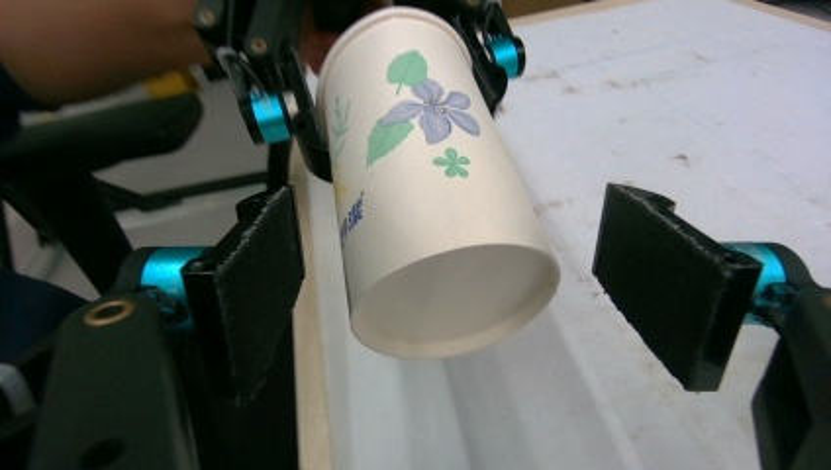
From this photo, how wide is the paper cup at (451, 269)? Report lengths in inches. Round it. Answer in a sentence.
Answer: The true width of the paper cup at (451, 269) is 2in.
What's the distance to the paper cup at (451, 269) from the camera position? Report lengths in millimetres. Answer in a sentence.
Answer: The range from the camera to the paper cup at (451, 269) is 90mm.
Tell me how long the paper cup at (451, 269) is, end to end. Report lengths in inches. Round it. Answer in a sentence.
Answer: Judging from the image, the paper cup at (451, 269) is about 4in long.
